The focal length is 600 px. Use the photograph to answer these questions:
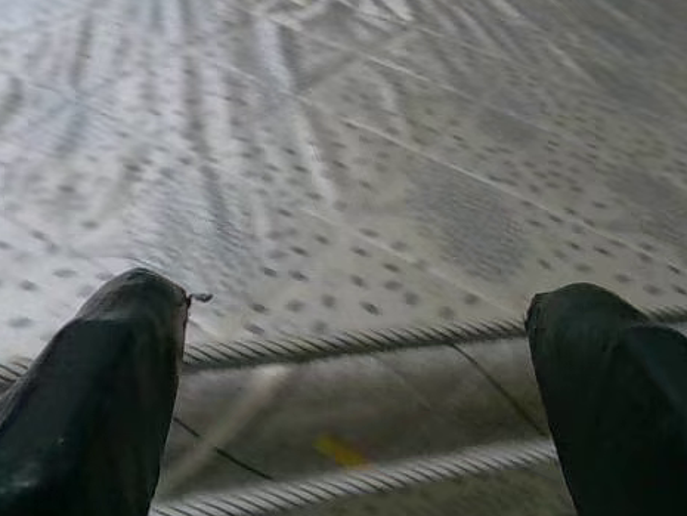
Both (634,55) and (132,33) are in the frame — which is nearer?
(132,33)

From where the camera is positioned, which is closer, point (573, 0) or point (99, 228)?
point (99, 228)

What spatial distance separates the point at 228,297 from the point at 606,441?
21.5cm

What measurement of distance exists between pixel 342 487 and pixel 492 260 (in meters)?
0.142

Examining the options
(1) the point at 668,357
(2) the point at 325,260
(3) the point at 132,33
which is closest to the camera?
(1) the point at 668,357

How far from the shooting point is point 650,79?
561 mm

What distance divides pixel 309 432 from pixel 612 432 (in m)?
0.202

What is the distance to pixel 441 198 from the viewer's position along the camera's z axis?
0.360 meters

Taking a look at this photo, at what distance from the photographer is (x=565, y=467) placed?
9.3 centimetres

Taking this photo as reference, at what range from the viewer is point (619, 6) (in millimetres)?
711

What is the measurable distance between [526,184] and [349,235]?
137mm

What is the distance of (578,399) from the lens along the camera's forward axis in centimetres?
8.5

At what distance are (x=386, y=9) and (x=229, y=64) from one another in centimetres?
20.0

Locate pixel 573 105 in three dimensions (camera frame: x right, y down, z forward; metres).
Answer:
(0.182, -0.120, 0.487)

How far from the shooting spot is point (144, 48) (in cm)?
43.4

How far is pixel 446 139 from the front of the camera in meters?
0.412

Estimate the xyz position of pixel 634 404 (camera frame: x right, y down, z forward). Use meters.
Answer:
(0.034, 0.017, 0.071)

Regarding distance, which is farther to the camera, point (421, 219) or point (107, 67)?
point (107, 67)

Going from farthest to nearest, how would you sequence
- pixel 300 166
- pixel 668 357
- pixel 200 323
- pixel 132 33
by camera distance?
pixel 132 33, pixel 300 166, pixel 200 323, pixel 668 357

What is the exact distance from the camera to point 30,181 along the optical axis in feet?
1.011

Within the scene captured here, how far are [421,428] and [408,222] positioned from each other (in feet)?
0.375

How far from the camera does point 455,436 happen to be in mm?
291

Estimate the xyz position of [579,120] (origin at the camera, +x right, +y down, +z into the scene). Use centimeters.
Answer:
(18.0, -10.5, 47.1)
